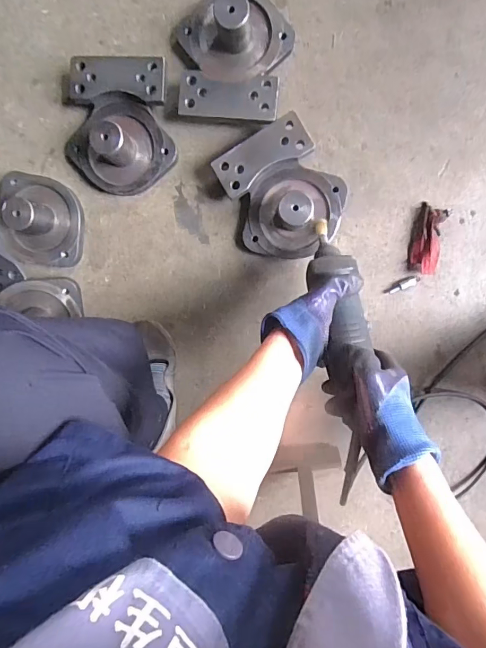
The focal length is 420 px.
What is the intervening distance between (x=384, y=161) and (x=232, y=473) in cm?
52.8

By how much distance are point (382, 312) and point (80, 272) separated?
494 millimetres

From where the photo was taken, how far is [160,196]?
672mm

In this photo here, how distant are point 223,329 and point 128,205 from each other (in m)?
0.253

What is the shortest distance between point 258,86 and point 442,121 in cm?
28.3

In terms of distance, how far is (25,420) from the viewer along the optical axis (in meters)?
0.263

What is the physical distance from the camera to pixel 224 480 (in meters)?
0.331

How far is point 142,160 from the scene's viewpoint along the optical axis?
2.147ft

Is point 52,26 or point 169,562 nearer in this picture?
point 169,562

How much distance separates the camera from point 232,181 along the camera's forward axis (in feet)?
2.034

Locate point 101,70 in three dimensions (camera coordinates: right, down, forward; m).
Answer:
(-0.209, -0.376, 0.620)

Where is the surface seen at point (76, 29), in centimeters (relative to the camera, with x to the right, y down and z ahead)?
(-26.3, -46.4, 66.2)

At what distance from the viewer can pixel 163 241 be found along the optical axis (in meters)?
0.687

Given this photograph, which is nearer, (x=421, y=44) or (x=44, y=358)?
(x=44, y=358)

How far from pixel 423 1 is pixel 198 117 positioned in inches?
14.59

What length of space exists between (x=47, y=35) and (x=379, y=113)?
1.758 feet

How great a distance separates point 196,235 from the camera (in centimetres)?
67.8

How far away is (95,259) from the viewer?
69.6cm

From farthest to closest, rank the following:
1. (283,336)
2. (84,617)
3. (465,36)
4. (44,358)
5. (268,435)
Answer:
(465,36)
(283,336)
(268,435)
(44,358)
(84,617)

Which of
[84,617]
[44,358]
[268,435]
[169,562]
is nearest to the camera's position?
[84,617]

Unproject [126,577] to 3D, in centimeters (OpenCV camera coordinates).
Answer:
(-4.4, 9.6, 15.9)

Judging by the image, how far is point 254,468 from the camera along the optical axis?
356 millimetres
